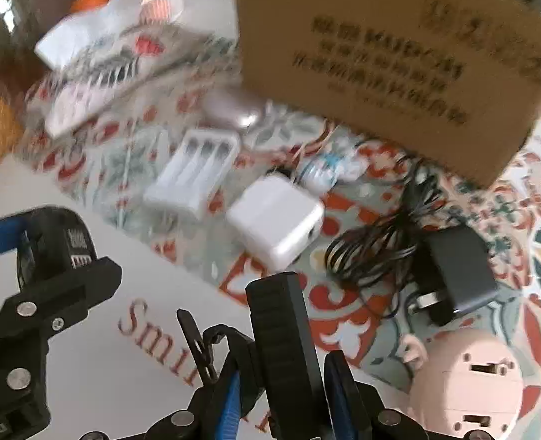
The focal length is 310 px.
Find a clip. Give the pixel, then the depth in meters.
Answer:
(282, 352), 0.100 meters

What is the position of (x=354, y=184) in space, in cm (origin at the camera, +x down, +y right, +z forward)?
(-2.7, 6.0, 21.7)

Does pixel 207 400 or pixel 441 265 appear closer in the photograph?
pixel 207 400

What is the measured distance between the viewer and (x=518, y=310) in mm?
155

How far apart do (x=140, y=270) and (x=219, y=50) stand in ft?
1.019

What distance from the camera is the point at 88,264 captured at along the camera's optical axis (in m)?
0.105

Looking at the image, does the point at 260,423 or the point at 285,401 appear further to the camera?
the point at 260,423

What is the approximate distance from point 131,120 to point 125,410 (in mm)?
267

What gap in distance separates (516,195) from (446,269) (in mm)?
148

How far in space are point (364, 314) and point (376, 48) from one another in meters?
0.172

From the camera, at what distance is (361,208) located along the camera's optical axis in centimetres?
20.5

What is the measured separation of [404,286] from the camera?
172mm

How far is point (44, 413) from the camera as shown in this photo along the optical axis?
5.5cm

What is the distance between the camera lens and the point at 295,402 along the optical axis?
0.300 feet

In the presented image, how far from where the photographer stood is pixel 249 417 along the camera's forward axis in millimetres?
138

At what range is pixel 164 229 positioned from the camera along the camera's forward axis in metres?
0.207

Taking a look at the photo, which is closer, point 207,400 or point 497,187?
point 207,400

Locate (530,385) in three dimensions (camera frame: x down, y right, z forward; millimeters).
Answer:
(97, 172, 126)

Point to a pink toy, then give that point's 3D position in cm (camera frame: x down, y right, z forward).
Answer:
[475, 377], at (6.9, 9.7, 10.6)
